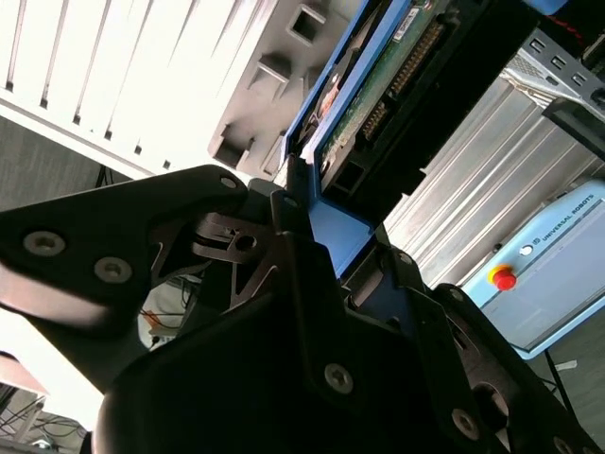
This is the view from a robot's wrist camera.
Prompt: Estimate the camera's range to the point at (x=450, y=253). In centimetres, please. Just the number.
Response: 56.7

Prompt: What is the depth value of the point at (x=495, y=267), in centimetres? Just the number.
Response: 52.6

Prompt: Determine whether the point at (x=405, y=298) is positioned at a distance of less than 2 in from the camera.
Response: No.

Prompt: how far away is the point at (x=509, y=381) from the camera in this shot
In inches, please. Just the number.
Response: 3.8

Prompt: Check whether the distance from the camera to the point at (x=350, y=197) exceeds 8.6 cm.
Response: Yes.

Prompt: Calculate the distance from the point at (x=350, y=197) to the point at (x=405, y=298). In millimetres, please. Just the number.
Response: 41

